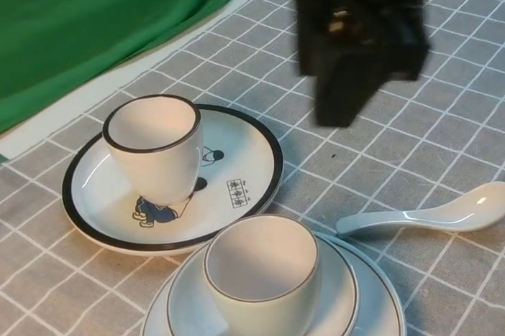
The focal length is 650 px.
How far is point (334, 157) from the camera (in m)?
0.610
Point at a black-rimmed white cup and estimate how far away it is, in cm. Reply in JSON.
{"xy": [151, 132], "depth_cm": 53.8}
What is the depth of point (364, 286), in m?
0.477
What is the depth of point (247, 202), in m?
0.557
